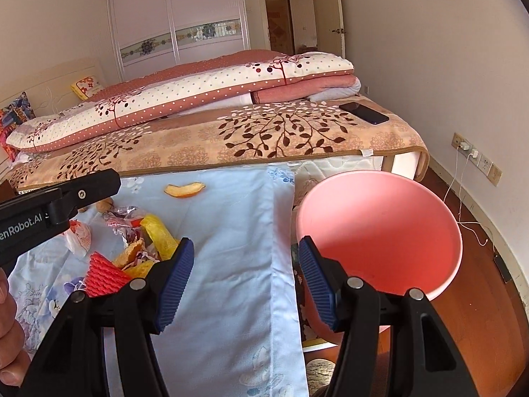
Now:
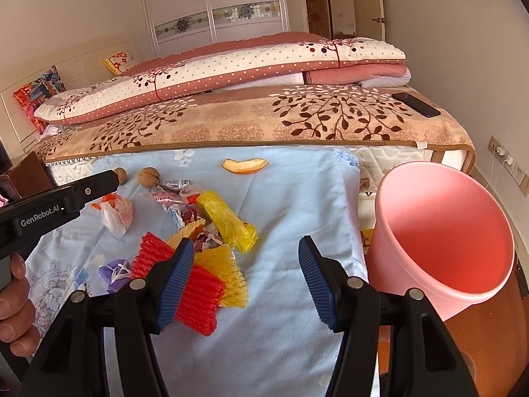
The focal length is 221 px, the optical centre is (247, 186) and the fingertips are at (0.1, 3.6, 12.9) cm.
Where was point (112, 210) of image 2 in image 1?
[73, 235]
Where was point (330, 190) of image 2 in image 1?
[258, 207]
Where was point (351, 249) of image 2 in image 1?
[272, 260]
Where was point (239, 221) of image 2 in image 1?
[172, 240]
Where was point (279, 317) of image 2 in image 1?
[205, 322]
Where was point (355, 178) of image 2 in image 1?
[288, 193]
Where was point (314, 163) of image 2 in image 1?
[247, 183]
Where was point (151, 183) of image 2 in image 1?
[106, 210]
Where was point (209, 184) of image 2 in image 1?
[153, 208]
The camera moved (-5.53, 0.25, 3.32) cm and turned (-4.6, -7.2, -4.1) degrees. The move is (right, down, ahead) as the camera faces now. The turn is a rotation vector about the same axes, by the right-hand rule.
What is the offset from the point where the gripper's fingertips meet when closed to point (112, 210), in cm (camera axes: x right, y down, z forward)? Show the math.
Match in image 1: (73, 235)
Lens distortion: too large to triangulate
Estimated depth: about 25.8 cm
Right of the camera: about -18.4 cm
Down from the camera: about 3.4 cm
Offset = (right, down, depth) - fingertips = (-18.4, 3.4, 25.8) - (0.1, 3.6, 12.9) = (-18.5, -0.2, 12.9) cm
If I closed now, would that point be between the fingertips? no
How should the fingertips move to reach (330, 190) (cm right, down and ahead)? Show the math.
Match in image 1: (258, 207)
Lens distortion: too large to triangulate
Estimated depth: about 27.6 cm
Right of the camera: about 10.9 cm
Down from the camera: about 0.5 cm
Offset = (right, down, depth) - fingertips = (10.9, 0.5, 27.6) - (0.1, 3.6, 12.9) = (10.8, -3.1, 14.7) cm
If I closed now, would that point be between the fingertips? no
